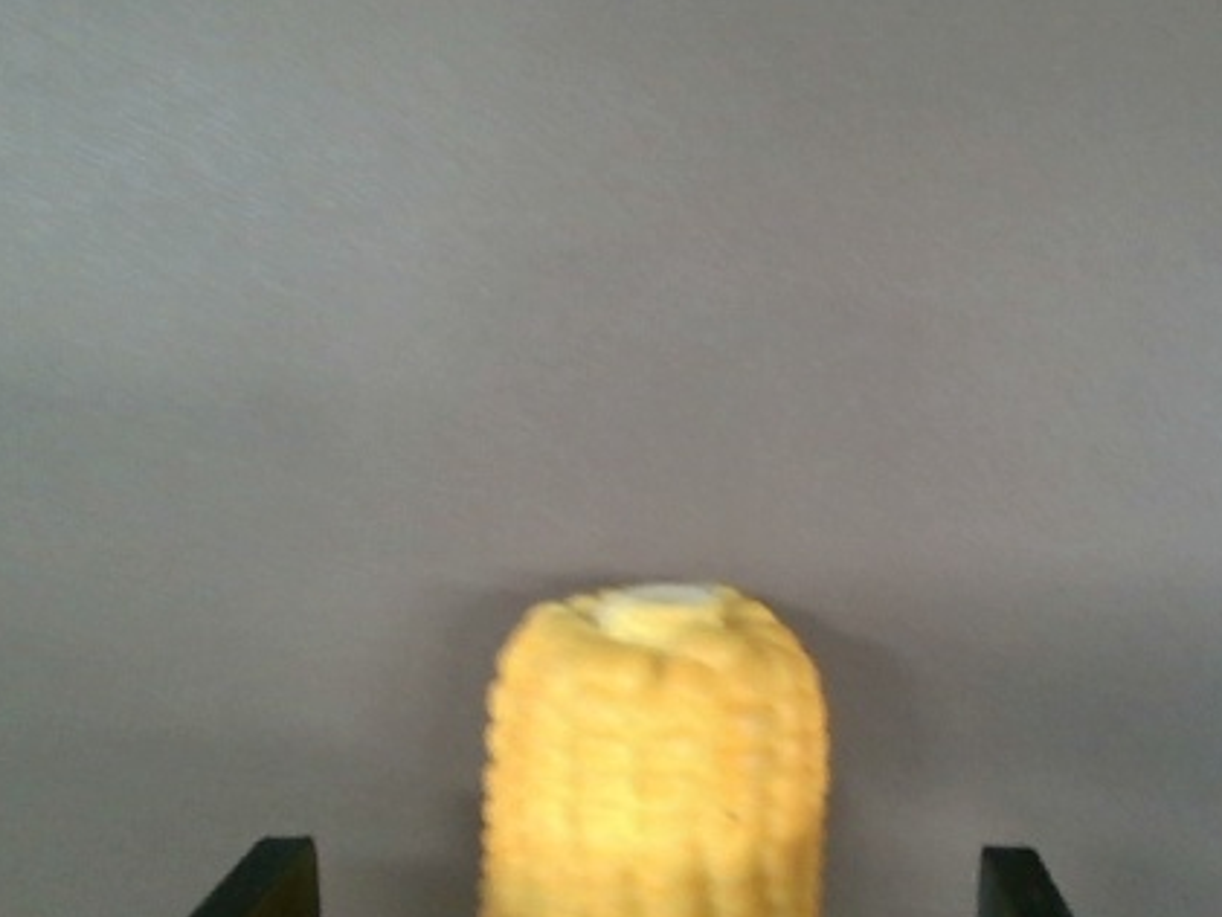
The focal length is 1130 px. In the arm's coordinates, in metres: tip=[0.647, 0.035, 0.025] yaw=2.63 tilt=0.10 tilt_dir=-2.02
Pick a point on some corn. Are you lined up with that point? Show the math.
Corn: pixel (657, 721)
Where the gripper would land: (659, 871)
Gap right in the picture ≈ 0.001 m
Gap up in the picture ≈ 0.026 m
Picture right, in the arm's axes = (cos(yaw), sin(yaw)) = (cos(2.63), sin(2.63)) = (-0.872, 0.490)
Picture up, in the arm's axes = (-sin(yaw), cos(yaw)) = (-0.490, -0.872)
Move = gap right × picture right + gap up × picture up = 0.001 × (-0.872, 0.490) + 0.026 × (-0.490, -0.872) = (-0.014, -0.022) m
Target = tip + move = (0.647, 0.035) + (-0.014, -0.022) = (0.633, 0.013) m
Distance to move = √((-0.014)² + (-0.022)²) = 0.026 m
Lined up (within 0.02 m)? 0.026 ≥ 0.02, so no
